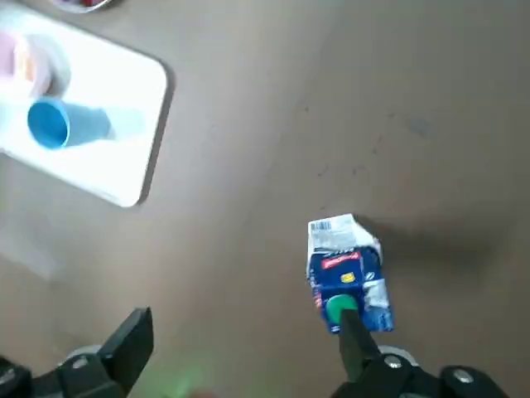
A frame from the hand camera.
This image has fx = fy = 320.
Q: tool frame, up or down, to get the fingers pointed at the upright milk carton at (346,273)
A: Down
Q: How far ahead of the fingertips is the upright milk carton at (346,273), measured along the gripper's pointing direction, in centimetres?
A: Around 20.1 centimetres
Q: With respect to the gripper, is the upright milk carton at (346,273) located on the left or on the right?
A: Right
